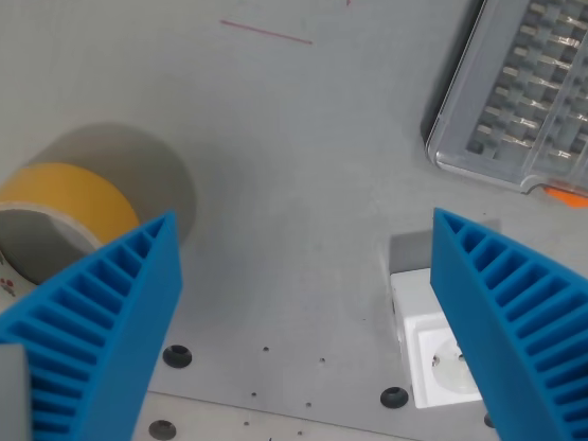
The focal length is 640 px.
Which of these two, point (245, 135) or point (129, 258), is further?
point (245, 135)

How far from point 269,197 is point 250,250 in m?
0.04

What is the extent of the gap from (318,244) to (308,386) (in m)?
0.10

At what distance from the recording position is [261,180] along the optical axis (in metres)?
0.35

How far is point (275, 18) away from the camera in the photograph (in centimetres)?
31.2

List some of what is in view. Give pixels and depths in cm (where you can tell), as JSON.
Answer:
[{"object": "clear plastic organiser case", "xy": [555, 80]}, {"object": "white socket", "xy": [439, 350], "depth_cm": 34.9}, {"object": "grey counter", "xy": [300, 153], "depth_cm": 34.1}]

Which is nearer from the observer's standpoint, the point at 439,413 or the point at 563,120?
the point at 563,120

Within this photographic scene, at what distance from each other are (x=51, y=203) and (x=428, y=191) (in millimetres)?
193

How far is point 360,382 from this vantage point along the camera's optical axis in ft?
1.34

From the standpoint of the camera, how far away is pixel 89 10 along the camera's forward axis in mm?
311

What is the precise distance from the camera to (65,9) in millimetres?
311

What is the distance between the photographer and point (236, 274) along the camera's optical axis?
37.4cm

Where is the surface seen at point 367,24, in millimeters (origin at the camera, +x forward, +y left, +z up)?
(313, -36, 95)

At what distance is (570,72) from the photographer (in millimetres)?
304

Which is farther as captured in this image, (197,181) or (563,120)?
(197,181)

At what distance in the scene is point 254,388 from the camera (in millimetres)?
410

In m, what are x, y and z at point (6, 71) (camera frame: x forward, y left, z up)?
(0.325, 0.143, 0.074)
